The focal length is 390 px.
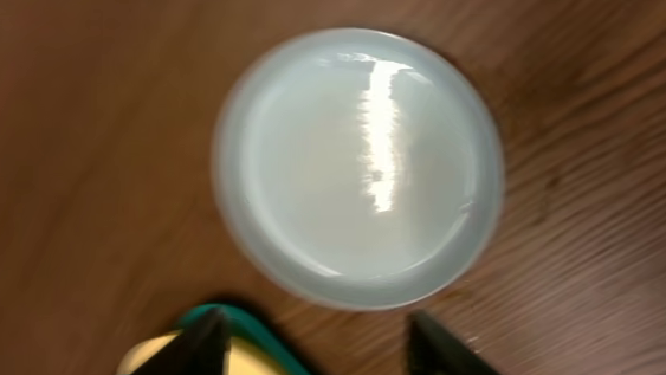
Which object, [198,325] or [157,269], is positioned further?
[157,269]

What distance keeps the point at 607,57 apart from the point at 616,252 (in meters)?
0.11

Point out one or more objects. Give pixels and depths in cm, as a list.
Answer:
- light blue plate (356,165): 26.4 cm

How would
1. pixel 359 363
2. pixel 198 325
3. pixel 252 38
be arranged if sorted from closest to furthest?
1. pixel 198 325
2. pixel 252 38
3. pixel 359 363

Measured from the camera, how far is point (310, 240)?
287mm

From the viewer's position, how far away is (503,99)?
0.23 m

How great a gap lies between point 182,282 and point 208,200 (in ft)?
0.29

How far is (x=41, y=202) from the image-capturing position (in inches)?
14.39

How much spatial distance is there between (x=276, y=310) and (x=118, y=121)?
0.678ft

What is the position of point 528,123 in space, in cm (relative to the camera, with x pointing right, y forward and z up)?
(11.5, 23.1, 3.8)

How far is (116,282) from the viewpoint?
0.37m

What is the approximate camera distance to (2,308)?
432 mm

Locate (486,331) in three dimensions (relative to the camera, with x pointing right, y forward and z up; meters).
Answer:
(0.108, 0.274, -0.102)

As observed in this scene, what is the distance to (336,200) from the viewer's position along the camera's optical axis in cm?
27.5

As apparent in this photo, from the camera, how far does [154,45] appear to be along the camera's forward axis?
0.28 meters

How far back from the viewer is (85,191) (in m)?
0.34

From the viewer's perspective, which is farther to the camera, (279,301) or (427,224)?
(279,301)

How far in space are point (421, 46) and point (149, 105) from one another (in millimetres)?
212
